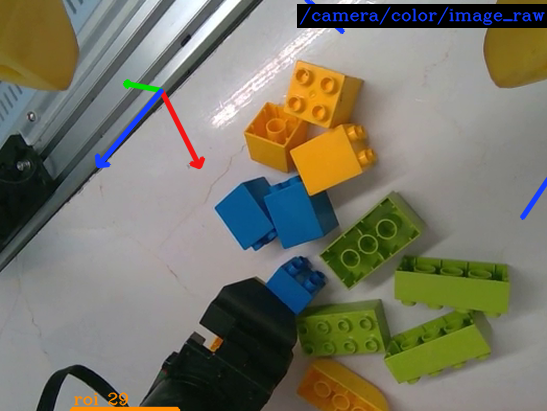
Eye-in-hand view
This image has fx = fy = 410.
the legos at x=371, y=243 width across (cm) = 3
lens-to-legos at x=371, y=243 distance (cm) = 27
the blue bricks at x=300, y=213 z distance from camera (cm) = 27
